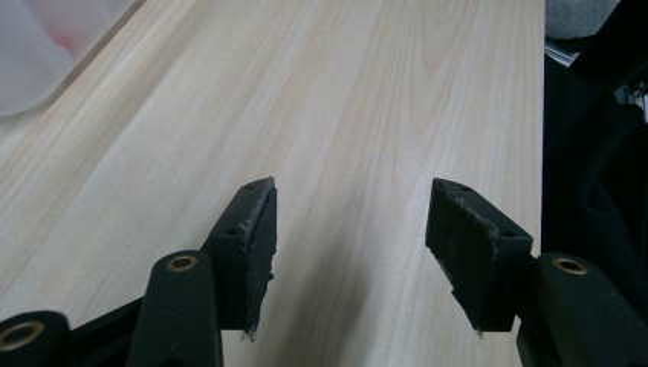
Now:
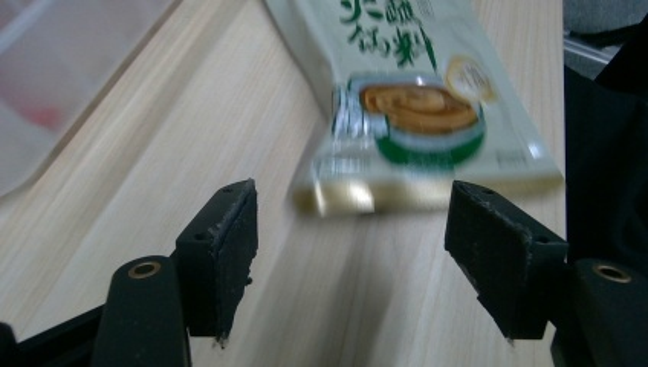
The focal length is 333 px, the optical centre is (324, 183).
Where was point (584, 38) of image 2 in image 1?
[556, 43]
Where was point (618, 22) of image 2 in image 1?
[587, 30]
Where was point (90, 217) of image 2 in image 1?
[106, 142]
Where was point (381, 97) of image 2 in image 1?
moved
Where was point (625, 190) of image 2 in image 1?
[591, 161]
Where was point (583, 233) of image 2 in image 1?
[553, 198]
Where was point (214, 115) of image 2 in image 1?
[226, 58]
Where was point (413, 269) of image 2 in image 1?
[410, 206]
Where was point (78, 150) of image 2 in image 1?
[92, 79]
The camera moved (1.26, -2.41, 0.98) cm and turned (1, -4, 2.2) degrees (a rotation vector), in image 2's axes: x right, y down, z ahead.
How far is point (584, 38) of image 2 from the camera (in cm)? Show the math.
Same point in image 1: (556, 43)
Lens distortion: small
Without the rotation = (556, 43) rotated by (-1, 4, -2.2) degrees = (585, 33)
Parallax in y = 33 − 38 = -5 px, too small to triangulate
Depth by eye ≈ 119.4 cm
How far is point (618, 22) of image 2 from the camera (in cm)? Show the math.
Same point in image 1: (587, 30)
Lens distortion: small
Without the rotation = (587, 30) rotated by (-1, 4, -2.2) degrees = (618, 17)
Parallax in y = 17 − 22 = -5 px, too small to triangulate
Depth by eye ≈ 125.1 cm
